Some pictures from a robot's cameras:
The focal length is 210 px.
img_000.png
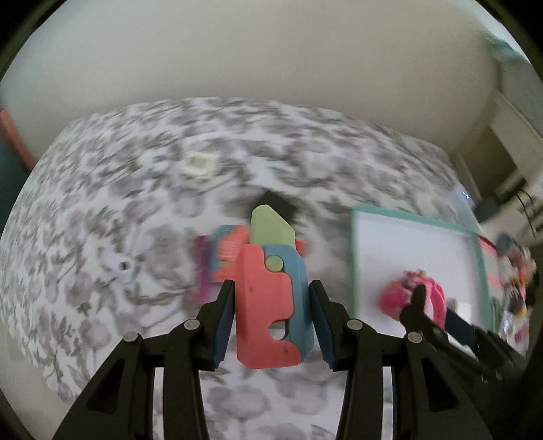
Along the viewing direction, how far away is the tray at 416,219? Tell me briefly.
Close to 25.6 cm.
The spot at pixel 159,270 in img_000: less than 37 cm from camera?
Yes.
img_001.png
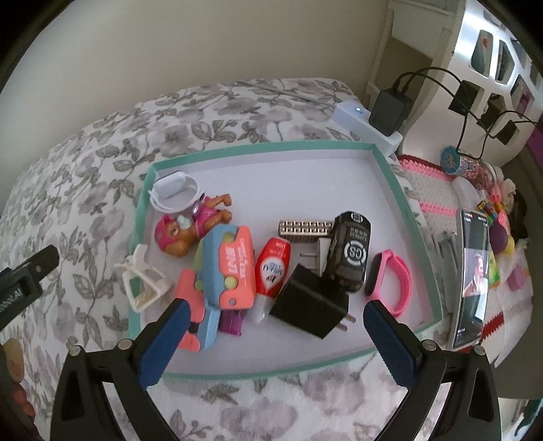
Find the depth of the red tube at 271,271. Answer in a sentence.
The red tube at 271,271 sits about 17.1 cm away.
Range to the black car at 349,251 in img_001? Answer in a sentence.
It's about 14.3 cm away.
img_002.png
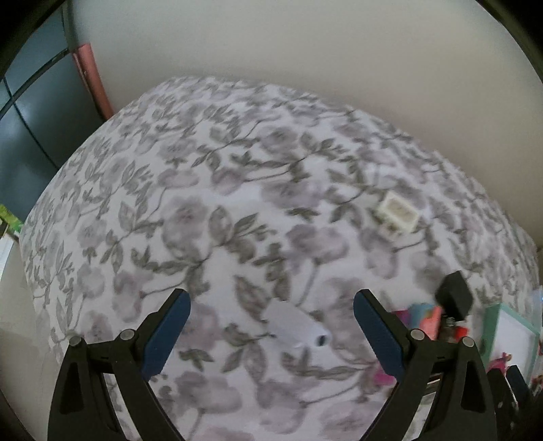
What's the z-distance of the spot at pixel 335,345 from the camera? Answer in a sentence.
It's about 17.3 cm away.
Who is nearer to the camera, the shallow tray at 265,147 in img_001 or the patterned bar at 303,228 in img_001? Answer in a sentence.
The patterned bar is closer.
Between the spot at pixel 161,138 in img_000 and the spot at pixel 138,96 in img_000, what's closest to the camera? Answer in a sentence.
It looks like the spot at pixel 161,138 in img_000 is nearer.
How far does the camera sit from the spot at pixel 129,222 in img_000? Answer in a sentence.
I'd say 25.4 cm.
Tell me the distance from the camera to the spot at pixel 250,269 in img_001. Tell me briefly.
Maybe 16.1 cm.
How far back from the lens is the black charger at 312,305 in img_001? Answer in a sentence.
I'd say 14.3 cm.
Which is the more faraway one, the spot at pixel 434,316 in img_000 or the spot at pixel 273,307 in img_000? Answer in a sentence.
The spot at pixel 434,316 in img_000 is further away.
